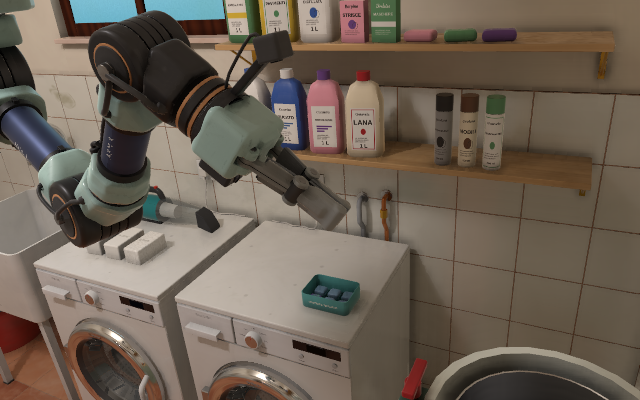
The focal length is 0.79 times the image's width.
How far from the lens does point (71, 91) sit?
7.441 feet

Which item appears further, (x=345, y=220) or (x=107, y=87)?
(x=345, y=220)

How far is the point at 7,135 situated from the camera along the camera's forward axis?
2.595 feet

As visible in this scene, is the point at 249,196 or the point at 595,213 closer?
the point at 595,213

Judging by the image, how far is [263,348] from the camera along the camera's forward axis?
1.509 metres

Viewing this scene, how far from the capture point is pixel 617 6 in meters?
1.272

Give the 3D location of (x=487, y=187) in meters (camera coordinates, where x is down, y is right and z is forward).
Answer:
(-0.039, 0.528, 1.603)

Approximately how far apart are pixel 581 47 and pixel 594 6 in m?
0.221

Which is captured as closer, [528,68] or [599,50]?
[599,50]

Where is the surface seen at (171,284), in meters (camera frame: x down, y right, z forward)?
(0.277, -0.487, 1.668)

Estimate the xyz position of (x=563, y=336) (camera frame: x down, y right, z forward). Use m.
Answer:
(0.456, 0.813, 1.699)

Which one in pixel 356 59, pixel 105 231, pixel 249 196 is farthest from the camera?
pixel 249 196

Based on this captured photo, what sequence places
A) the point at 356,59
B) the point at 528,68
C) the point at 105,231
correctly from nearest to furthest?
the point at 105,231
the point at 528,68
the point at 356,59

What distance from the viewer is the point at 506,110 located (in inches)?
58.33

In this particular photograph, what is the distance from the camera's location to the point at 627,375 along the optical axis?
1655 mm

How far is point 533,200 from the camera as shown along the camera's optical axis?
5.102ft

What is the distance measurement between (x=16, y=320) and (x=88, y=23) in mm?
1620

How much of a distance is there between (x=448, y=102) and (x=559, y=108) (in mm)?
323

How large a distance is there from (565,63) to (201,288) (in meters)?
1.258

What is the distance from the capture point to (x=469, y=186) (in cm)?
162.8

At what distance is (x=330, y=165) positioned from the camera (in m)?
1.827

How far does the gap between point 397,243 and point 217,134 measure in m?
1.426

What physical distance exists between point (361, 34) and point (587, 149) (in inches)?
27.97
